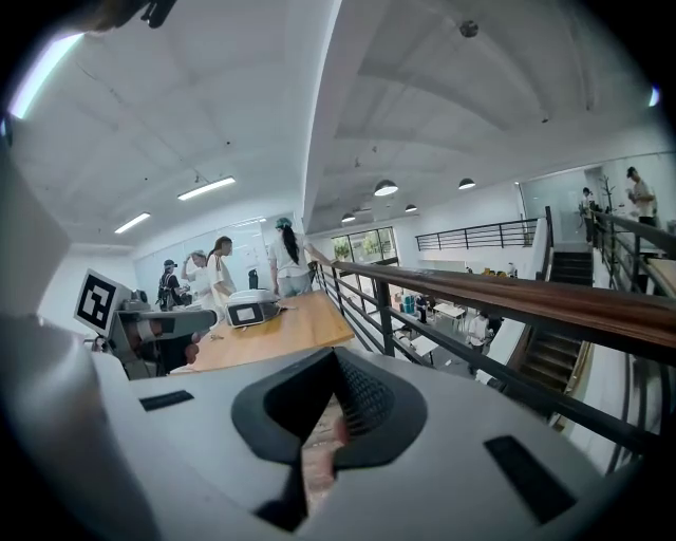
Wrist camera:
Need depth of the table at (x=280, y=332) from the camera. 83 cm or so.
